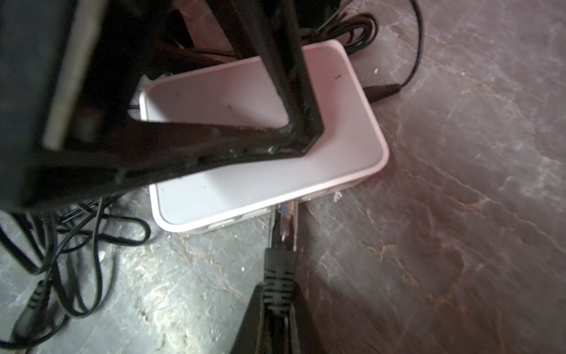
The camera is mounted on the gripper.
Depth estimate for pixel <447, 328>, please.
10.0 centimeters

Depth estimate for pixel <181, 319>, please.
9.6 centimeters

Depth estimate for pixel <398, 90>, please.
13.1 centimeters

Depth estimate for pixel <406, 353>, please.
9.7 centimeters

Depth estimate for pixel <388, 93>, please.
12.9 centimeters

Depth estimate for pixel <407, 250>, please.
10.8 centimeters

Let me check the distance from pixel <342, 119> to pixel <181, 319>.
11.4 centimeters

